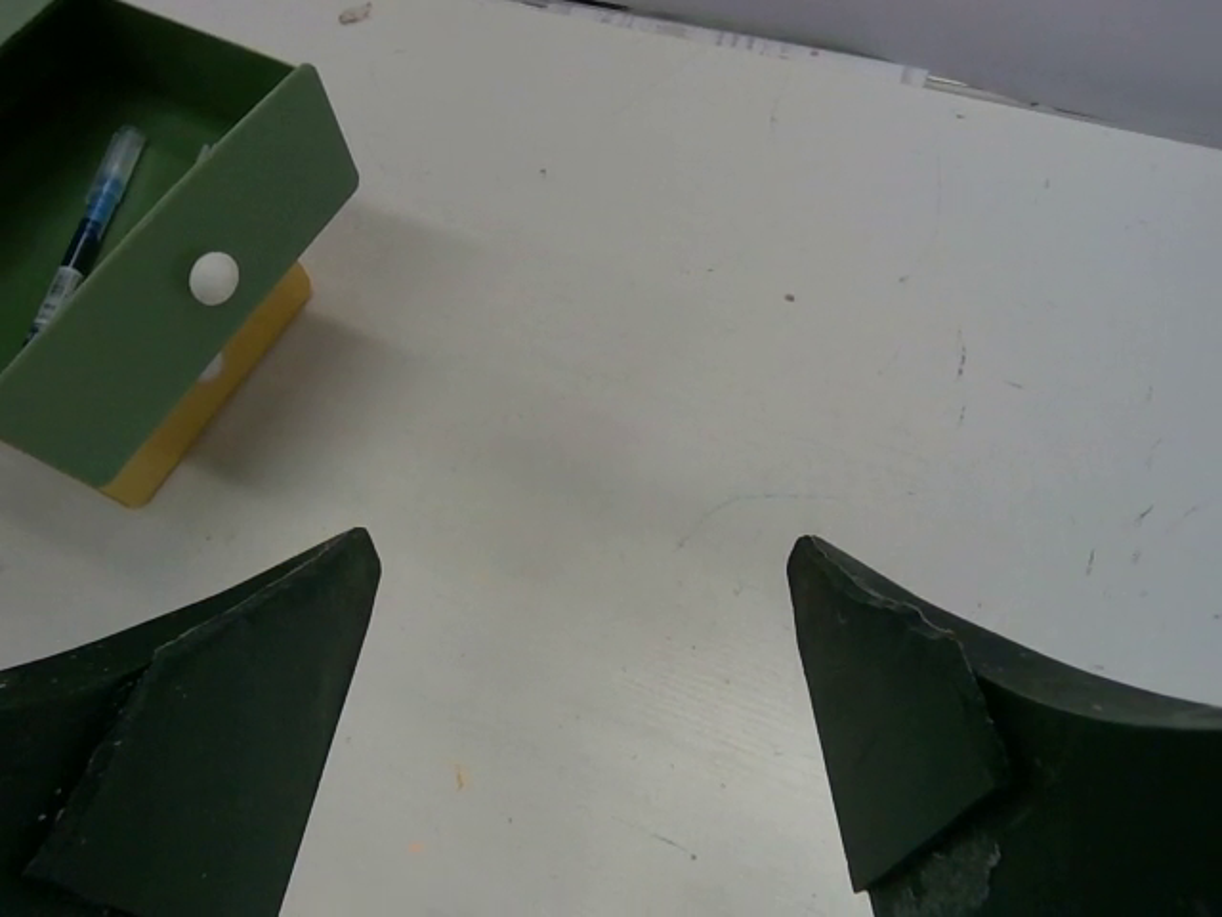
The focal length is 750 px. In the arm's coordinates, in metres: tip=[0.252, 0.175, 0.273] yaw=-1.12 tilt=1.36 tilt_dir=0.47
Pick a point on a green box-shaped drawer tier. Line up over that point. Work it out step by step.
Green box-shaped drawer tier: at (90, 67)
Spot straight below the gripper: (650, 734)
Gap right in the picture: about -0.264 m
Gap up in the picture: about 0.292 m
Picture right, in the arm's axes = (cos(yaw), sin(yaw)) = (cos(-1.12), sin(-1.12)) = (0.436, -0.900)
Picture up, in the arm's axes = (-sin(yaw), cos(yaw)) = (0.900, 0.436)
Move = gap right * picture right + gap up * picture up = -0.264 * (0.436, -0.900) + 0.292 * (0.900, 0.436) = (0.148, 0.365) m
Goal = tip + move = (0.252, 0.175) + (0.148, 0.365) = (0.400, 0.540) m
Length of the move = sqrt(0.148^2 + 0.365^2) = 0.394 m
Lined up before the move (within 0.02 m)? 0.394 >= 0.02, so no
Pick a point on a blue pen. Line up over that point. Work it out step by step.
Blue pen: at (125, 148)
Spot straight below the gripper: (650, 734)
Gap right in the picture: about -0.240 m
Gap up in the picture: about 0.247 m
Picture right, in the arm's axes = (cos(yaw), sin(yaw)) = (cos(-1.12), sin(-1.12)) = (0.436, -0.900)
Picture up, in the arm's axes = (-sin(yaw), cos(yaw)) = (0.900, 0.436)
Move = gap right * picture right + gap up * picture up = -0.240 * (0.436, -0.900) + 0.247 * (0.900, 0.436) = (0.118, 0.324) m
Goal = tip + move = (0.252, 0.175) + (0.118, 0.324) = (0.370, 0.499) m
Length of the move = sqrt(0.118^2 + 0.324^2) = 0.345 m
Lined up before the move (within 0.02 m)? 0.345 >= 0.02, so no
